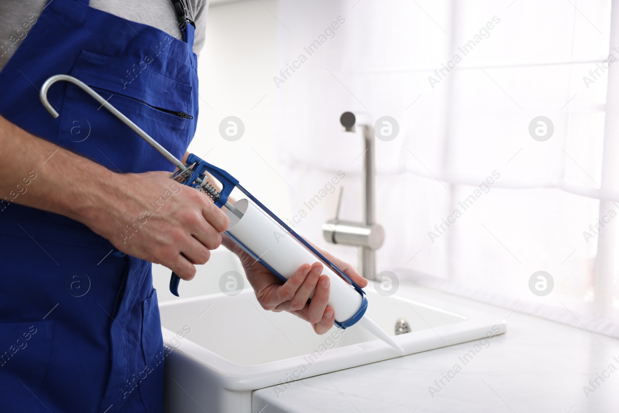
Query: What's the straight distance from the blue caulk gun handle @ (x=193, y=183) over to the caulk gun metal rod @ (x=110, y=108)? Report lengths in millimeters. Number only.
Result: 122
Query: Is the point at (x=541, y=257) nearer the camera than the caulk gun metal rod @ (x=110, y=108), or is it the reverse?
Result: caulk gun metal rod @ (x=110, y=108)
Query: Range to the blue caulk gun handle @ (x=193, y=183)? Report lengths in millimeters. Number only.
Result: 906
Query: What distance is the point at (x=18, y=116) from the camera at? Report lengths in millimeters. Number only.
Result: 890
